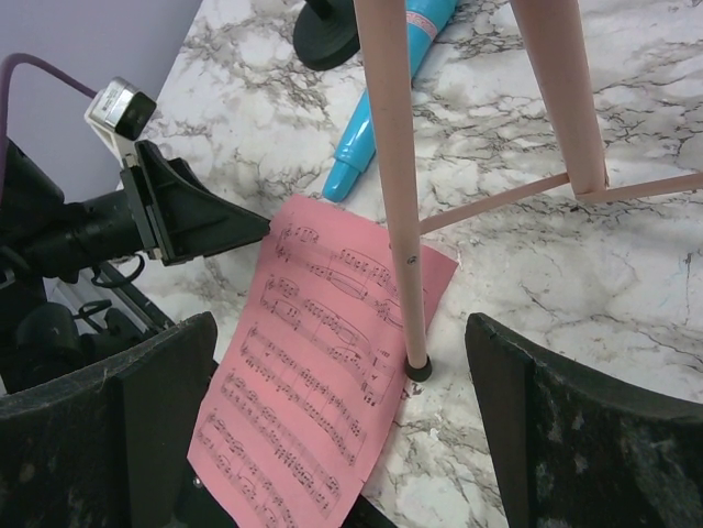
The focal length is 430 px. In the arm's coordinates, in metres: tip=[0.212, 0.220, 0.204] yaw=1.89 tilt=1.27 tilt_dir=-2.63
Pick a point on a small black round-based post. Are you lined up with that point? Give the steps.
Small black round-based post: at (325, 37)
Going straight down, the gripper lands at: (496, 369)
Gap right in the image ≈ -0.127 m
Gap up in the image ≈ 0.351 m
Image right, in the arm's axes = (cos(yaw), sin(yaw)) = (cos(1.89), sin(1.89)) = (-0.314, 0.949)
Image up, in the arm's axes = (-sin(yaw), cos(yaw)) = (-0.949, -0.314)
Move = gap right × image right + gap up × image up = -0.127 × (-0.314, 0.949) + 0.351 × (-0.949, -0.314) = (-0.293, -0.231) m
Target = tip + move = (0.212, 0.220) + (-0.293, -0.231) = (-0.081, -0.011) m
Length of the move = √((-0.293)² + (-0.231)²) = 0.373 m
Lined up (within 0.02 m)? 0.373 ≥ 0.02, so no
